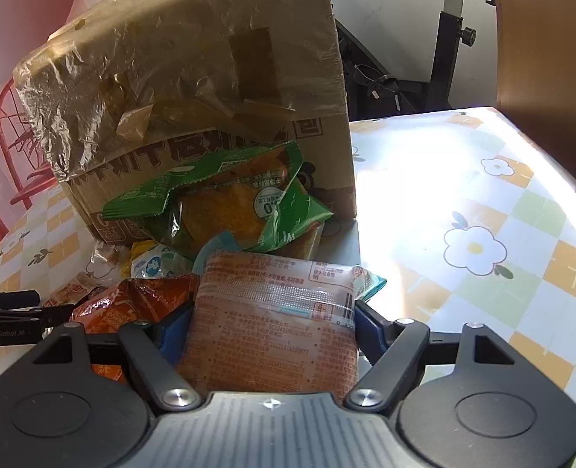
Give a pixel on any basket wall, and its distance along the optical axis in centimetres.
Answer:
I can't see the basket wall here.
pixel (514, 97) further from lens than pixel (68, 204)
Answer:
no
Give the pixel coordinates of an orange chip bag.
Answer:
(134, 300)
